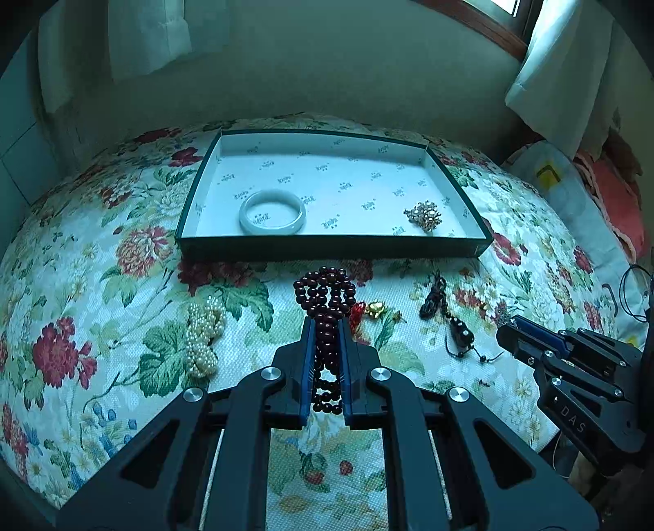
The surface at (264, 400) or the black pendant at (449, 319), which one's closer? the surface at (264, 400)
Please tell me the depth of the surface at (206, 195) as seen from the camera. 262 mm
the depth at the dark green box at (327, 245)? 216 mm
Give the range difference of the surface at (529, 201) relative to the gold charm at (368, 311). 213 mm
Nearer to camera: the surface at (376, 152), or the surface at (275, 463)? the surface at (275, 463)
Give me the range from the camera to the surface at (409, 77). 467 mm
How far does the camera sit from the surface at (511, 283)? 256 mm
